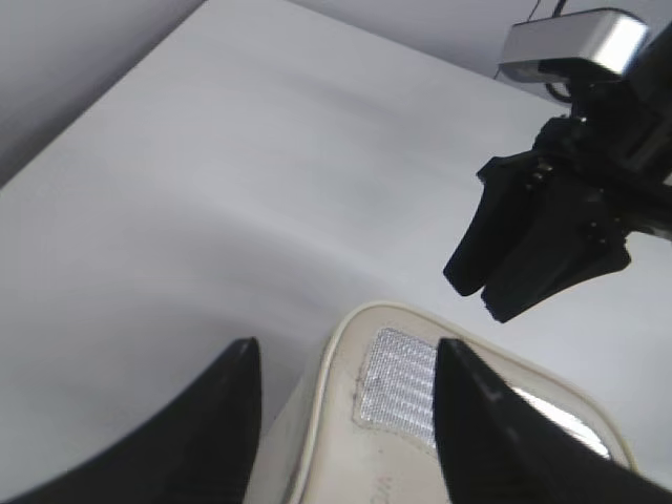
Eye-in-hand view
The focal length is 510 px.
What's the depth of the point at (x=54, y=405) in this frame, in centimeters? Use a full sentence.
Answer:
Looking through the camera, the point at (x=54, y=405) is about 31.3 cm away.
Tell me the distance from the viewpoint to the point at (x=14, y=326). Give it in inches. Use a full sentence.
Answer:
The point at (x=14, y=326) lies at roughly 13.2 in from the camera.
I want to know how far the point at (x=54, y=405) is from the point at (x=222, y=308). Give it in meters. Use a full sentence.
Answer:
The segment joining the point at (x=54, y=405) and the point at (x=222, y=308) has a length of 0.119 m.
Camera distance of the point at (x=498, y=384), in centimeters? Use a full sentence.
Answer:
Along the camera's viewing axis, the point at (x=498, y=384) is 9.4 cm out.
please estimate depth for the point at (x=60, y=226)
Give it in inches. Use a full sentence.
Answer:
The depth of the point at (x=60, y=226) is 15.3 in.
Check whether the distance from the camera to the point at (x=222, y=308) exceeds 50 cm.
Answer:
No
